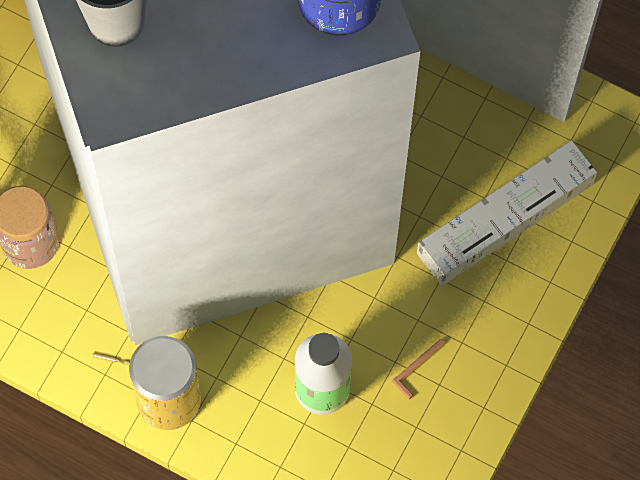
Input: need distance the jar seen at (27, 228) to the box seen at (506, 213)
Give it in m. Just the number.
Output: 0.50
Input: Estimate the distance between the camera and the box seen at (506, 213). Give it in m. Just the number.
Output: 2.39
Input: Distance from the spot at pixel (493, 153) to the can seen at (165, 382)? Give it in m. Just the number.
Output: 0.46
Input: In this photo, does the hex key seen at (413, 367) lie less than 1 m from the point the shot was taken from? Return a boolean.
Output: False
